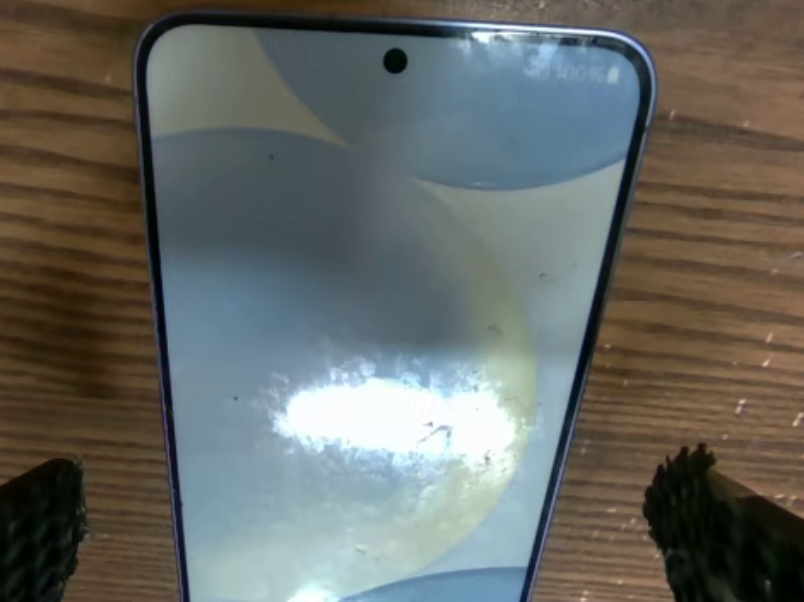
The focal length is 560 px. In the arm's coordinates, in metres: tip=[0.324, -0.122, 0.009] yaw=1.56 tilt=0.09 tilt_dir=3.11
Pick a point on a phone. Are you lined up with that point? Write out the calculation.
Phone: at (390, 159)
Spot straight below the gripper: (347, 427)
Offset right in the image ≈ 0.007 m
Offset up in the image ≈ 0.054 m
Image right, in the arm's axes = (cos(yaw), sin(yaw)) = (cos(1.56), sin(1.56)) = (0.011, 1.000)
Image up, in the arm's axes = (-sin(yaw), cos(yaw)) = (-1.000, 0.011)
Move = offset right * image right + offset up * image up = 0.007 * (0.011, 1.000) + 0.054 * (-1.000, 0.011) = (-0.054, 0.008) m
Target = tip + move = (0.324, -0.122) + (-0.054, 0.008) = (0.270, -0.114) m
Distance to move = sqrt((-0.054)^2 + 0.008^2) = 0.055 m
Lined up (within 0.02 m)? 0.055 >= 0.02, so no
